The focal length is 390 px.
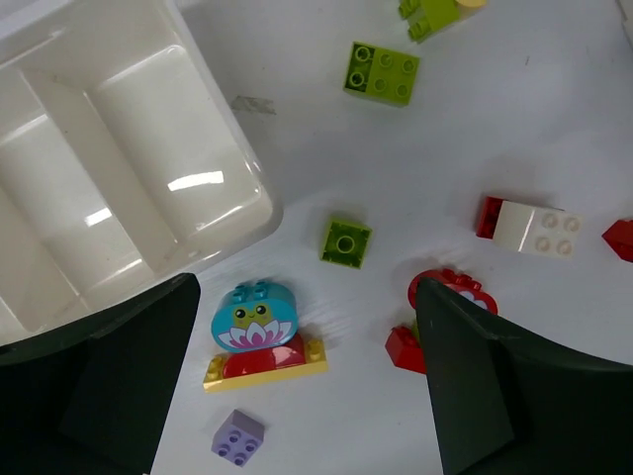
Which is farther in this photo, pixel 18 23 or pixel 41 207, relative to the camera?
pixel 41 207

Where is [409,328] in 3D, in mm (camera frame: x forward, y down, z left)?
(326, 73, -78)

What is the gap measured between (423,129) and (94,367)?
0.27m

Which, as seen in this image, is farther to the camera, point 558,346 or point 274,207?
point 274,207

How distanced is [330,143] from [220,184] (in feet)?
0.28

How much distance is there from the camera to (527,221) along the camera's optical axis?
0.836 ft

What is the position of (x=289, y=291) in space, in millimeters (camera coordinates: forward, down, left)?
(310, 40, 22)

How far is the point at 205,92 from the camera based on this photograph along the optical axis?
270 millimetres

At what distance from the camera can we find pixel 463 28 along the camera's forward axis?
10.86 inches

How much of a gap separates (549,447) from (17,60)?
0.26 metres

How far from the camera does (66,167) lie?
0.28m

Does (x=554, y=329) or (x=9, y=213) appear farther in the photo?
(x=554, y=329)

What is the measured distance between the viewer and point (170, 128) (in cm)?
27.4

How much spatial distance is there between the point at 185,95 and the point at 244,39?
0.186 ft

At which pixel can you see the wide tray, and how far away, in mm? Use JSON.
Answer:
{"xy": [99, 148], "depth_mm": 246}

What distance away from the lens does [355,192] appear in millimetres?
298

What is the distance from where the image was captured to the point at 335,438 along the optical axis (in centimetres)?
34.8

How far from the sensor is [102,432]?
86 millimetres
